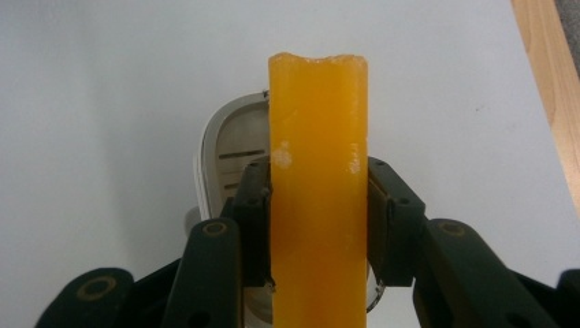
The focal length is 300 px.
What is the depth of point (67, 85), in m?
0.196
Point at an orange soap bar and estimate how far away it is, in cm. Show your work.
Position in the image: (316, 85)
Endpoints: (274, 190), (365, 190)
Span in the image = 365 − 274 = 91 px
Real span ≈ 2.7 cm
Depth = focal length × real span / span in the image = 300 × 2.7 / 91 = 8.9 cm
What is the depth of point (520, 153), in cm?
21.9
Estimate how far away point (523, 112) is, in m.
0.222
